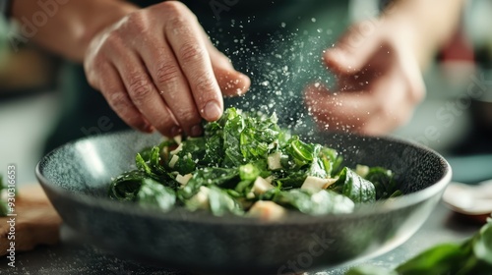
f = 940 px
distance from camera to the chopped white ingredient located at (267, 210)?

around 26.7 inches

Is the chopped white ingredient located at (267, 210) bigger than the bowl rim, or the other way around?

the bowl rim

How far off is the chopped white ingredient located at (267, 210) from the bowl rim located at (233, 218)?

around 2.3 inches

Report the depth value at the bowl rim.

around 24.6 inches

